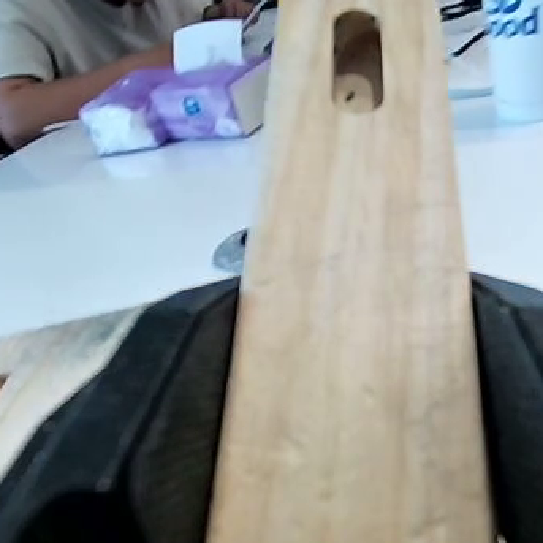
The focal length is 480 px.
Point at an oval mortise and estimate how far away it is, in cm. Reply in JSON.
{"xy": [358, 108], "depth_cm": 10.6}
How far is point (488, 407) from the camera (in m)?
0.075
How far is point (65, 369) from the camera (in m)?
0.213
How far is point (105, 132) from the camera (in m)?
0.522
